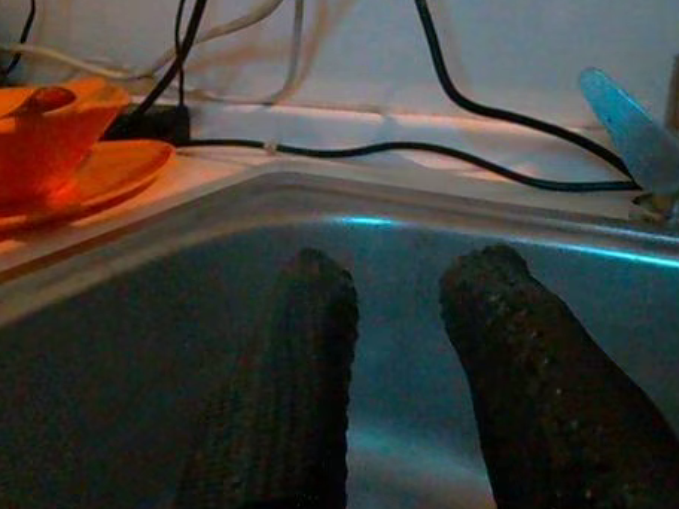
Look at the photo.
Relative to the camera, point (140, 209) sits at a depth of 14 in.
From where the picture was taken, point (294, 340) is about 3 in away.
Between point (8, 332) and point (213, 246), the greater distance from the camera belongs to point (213, 246).
